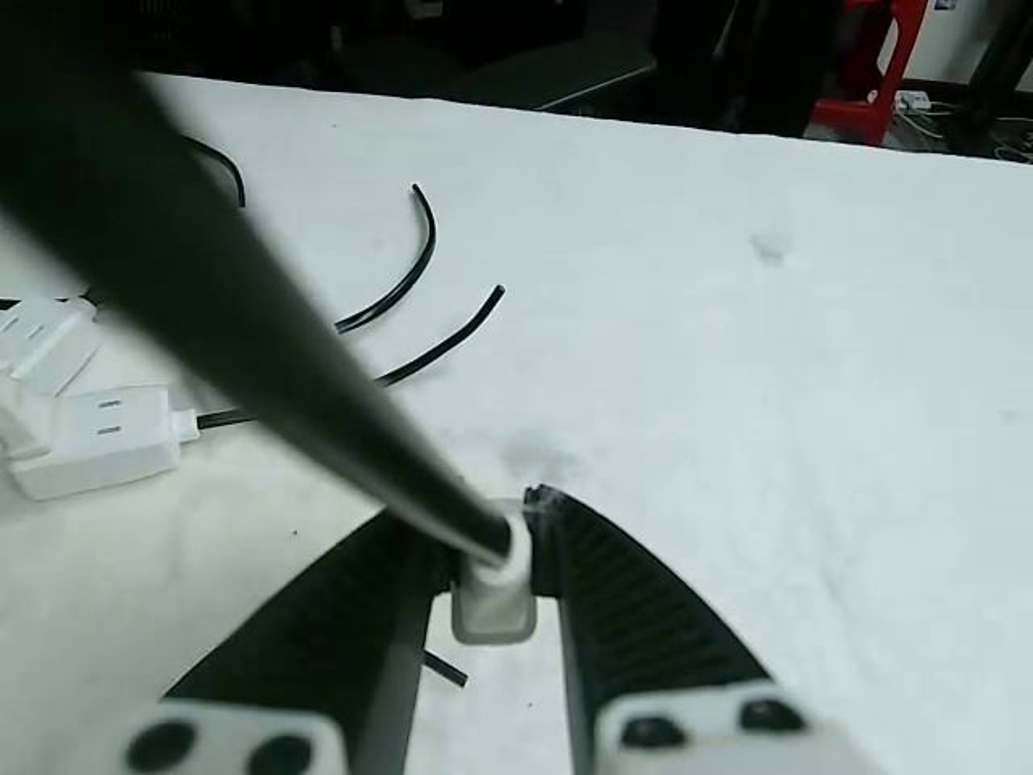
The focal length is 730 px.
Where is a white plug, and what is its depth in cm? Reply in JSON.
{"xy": [113, 436], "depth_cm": 24.1}
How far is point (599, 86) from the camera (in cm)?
58.8
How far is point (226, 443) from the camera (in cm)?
26.4
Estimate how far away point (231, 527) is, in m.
0.24
